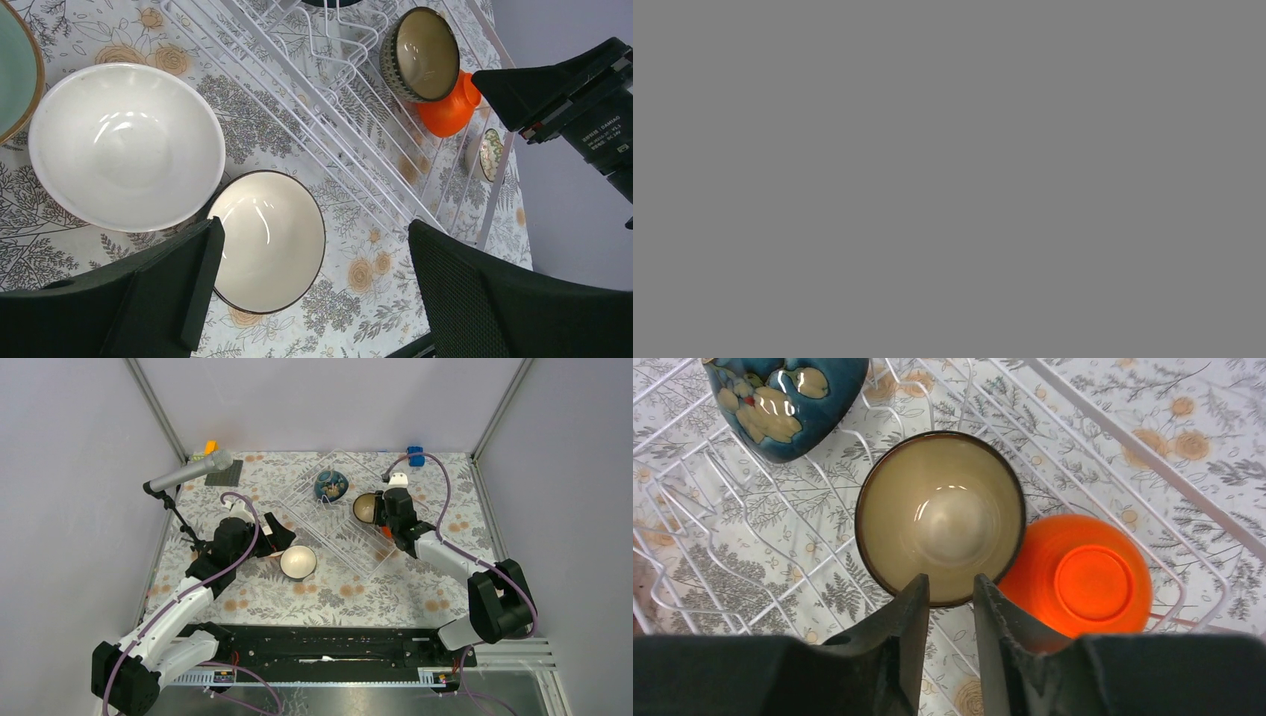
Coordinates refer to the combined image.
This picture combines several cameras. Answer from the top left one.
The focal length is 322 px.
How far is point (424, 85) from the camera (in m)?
0.411
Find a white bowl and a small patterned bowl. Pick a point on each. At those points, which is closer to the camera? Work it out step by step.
White bowl: pixel (127, 146), depth ≈ 25.5 cm
Small patterned bowl: pixel (489, 153), depth ≈ 57.6 cm
Comparison: 25.5 < 57.6
Closer to the camera: white bowl
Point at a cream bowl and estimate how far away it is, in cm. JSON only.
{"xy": [269, 239], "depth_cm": 32.3}
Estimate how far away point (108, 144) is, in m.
0.247
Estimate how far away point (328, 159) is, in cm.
38.7
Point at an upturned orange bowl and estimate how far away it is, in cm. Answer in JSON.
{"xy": [448, 112], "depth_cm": 42.8}
